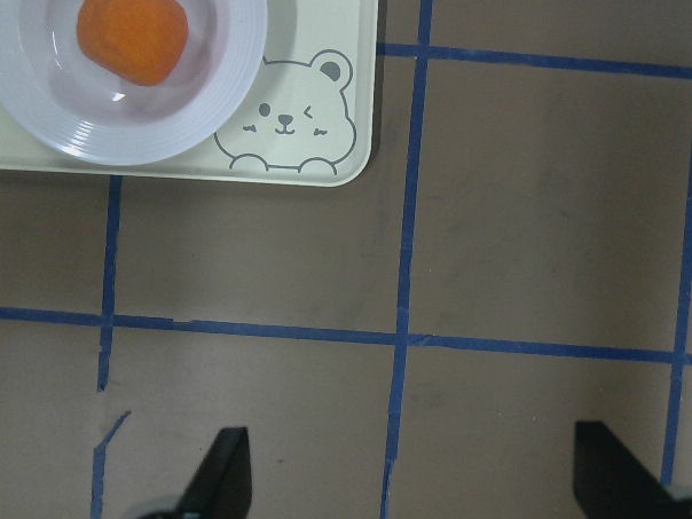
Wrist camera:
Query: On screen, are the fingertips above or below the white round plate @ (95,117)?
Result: below
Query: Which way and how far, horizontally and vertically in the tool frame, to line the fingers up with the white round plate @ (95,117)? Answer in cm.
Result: 23.5 left, then 13.0 up
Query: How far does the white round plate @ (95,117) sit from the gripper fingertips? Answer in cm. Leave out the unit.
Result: 39.2
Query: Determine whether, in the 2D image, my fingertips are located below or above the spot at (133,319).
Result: below
